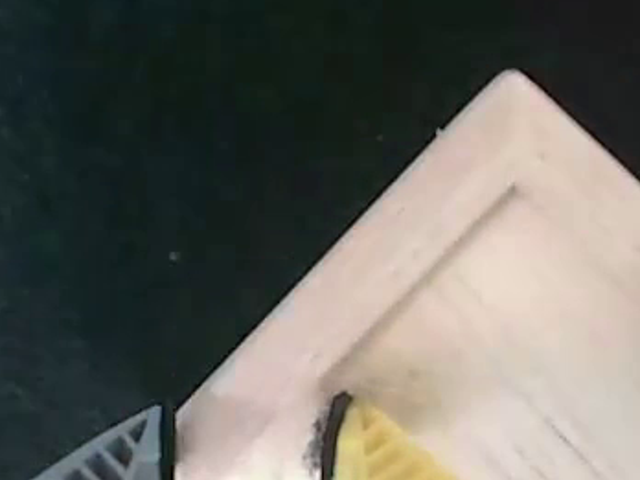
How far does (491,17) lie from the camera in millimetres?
111

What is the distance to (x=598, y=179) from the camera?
0.115 metres

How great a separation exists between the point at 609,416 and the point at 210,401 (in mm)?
57

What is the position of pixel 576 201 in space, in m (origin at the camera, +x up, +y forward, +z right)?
(0.005, 0.116, 0.033)

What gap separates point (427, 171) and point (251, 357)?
0.119 ft

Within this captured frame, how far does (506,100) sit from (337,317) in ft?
0.120

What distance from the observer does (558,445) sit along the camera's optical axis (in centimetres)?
12.4

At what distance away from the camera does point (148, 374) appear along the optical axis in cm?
12.1

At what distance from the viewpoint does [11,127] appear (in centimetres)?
11.4

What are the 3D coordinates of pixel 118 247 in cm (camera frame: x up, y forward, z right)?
(-0.1, 11.7, -2.9)

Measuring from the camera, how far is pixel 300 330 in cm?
12.1

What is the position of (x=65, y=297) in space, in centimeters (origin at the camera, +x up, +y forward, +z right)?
(-0.8, 11.9, -3.7)

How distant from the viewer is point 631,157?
11.5 cm

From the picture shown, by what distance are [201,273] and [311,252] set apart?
16mm

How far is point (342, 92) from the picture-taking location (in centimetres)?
11.5

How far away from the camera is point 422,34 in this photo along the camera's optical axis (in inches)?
4.42

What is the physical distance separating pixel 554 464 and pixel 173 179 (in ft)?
0.225
